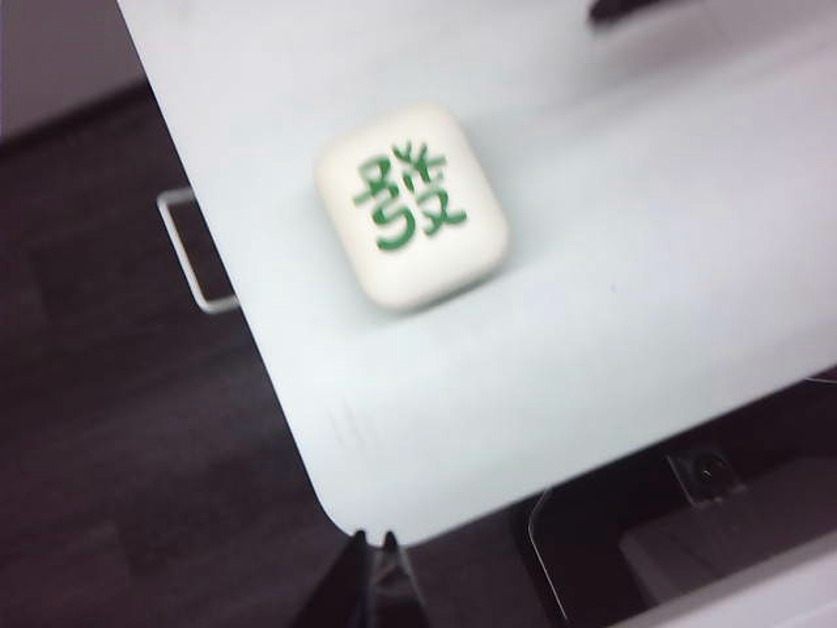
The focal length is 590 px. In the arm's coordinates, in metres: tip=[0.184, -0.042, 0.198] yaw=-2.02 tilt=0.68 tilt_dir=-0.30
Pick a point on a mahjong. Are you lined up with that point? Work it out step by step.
Mahjong: pixel (412, 202)
Going straight down, the gripper lands at: (464, 453)
Error right in the image ~ -0.025 m
Error up in the image ~ 0.129 m
Image right, in the arm's axes = (cos(yaw), sin(yaw)) = (cos(-2.02), sin(-2.02)) = (-0.434, -0.901)
Image up, in the arm's axes = (-sin(yaw), cos(yaw)) = (0.901, -0.434)
Move = error right * image right + error up * image up = -0.025 * (-0.434, -0.901) + 0.129 * (0.901, -0.434) = (0.127, -0.033) m
Goal = tip + move = (0.184, -0.042) + (0.127, -0.033) = (0.311, -0.075) m
Distance to move = sqrt(0.127**2 + (-0.033)**2) = 0.131 m
Lined up (within 0.02 m)? 0.131 >= 0.02, so no
